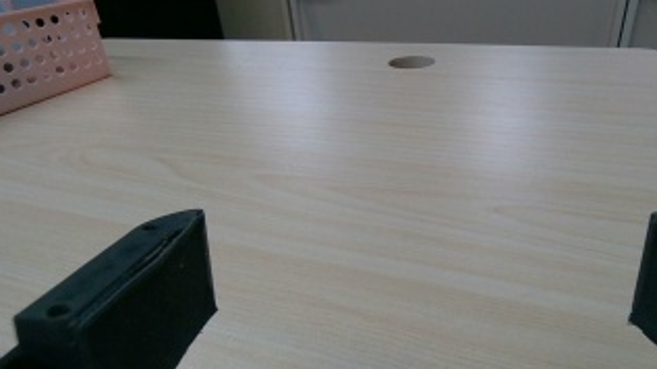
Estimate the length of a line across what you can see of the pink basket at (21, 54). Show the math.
True size ≈ 8.1 cm
Edges: (5, 12), (25, 103)
Apparent size = √((25 - 5)² + (103 - 12)²) = 93 px
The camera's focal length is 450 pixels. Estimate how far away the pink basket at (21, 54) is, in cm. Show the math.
Distance = focal length × true size / apparent size = 450 × 8.1 / 93 = 39.2 cm
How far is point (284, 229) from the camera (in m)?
0.234
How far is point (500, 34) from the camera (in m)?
1.565
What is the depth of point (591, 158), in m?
0.276
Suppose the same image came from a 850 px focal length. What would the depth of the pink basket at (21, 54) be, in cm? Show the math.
Distance = focal length × true size / apparent size = 850 × 8.1 / 93 = 74.0 cm
